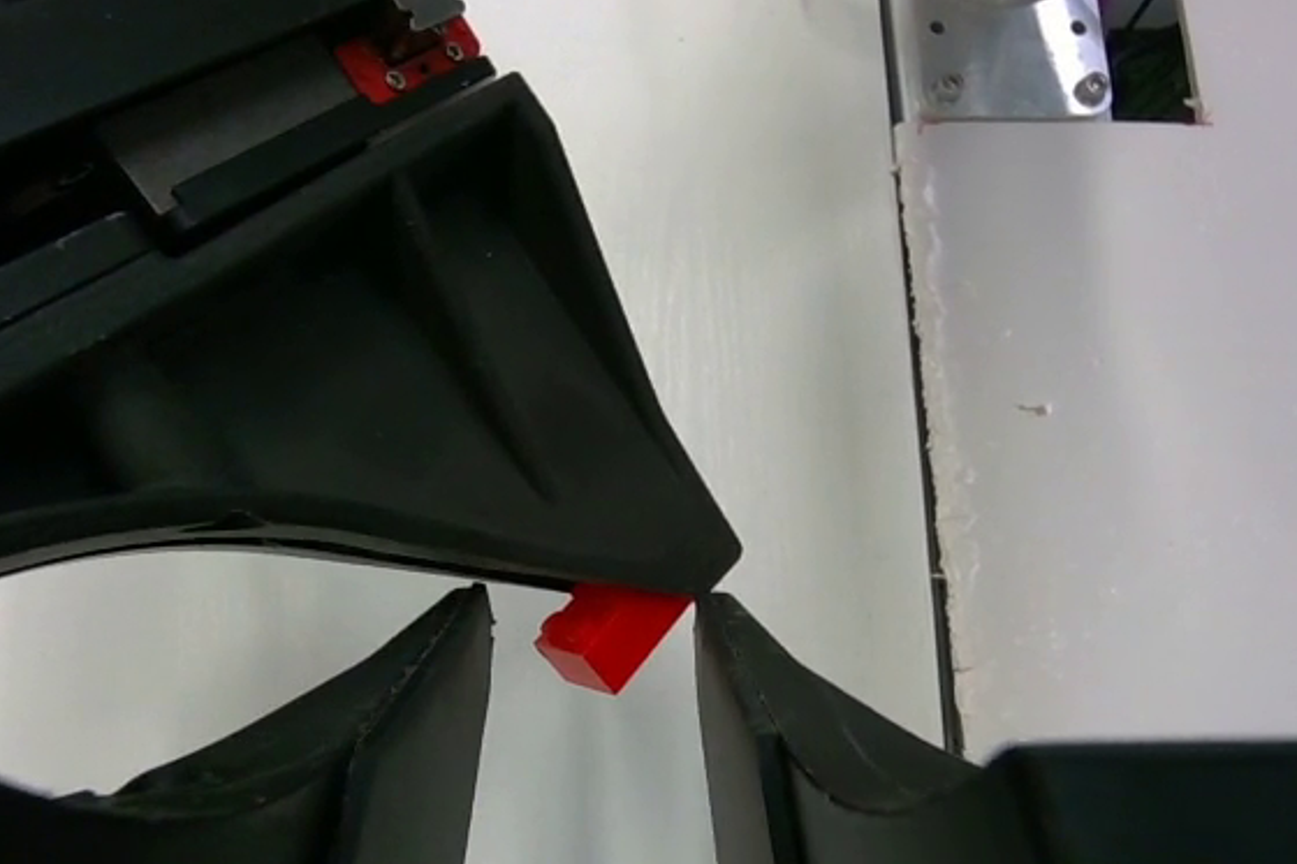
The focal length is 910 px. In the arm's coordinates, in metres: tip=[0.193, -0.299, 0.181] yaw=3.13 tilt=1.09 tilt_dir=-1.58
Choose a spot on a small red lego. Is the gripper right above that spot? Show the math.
Small red lego: at (610, 635)
Spot straight below the gripper: (588, 614)
Offset right in the picture ≈ 0.003 m
Offset up in the picture ≈ -0.004 m
Picture right, in the arm's axes = (cos(yaw), sin(yaw)) = (cos(3.13), sin(3.13)) = (-1.000, 0.012)
Picture up, in the arm's axes = (-sin(yaw), cos(yaw)) = (-0.012, -1.000)
Move = offset right × picture right + offset up × picture up = 0.003 × (-1.000, 0.012) + (-0.004) × (-0.012, -1.000) = (-0.003, 0.004) m
Goal = tip + move = (0.193, -0.299) + (-0.003, 0.004) = (0.190, -0.295) m
Length of the move = √((-0.003)² + 0.004²) = 0.005 m
Lined up (within 0.02 m)? 0.005 < 0.02, so yes
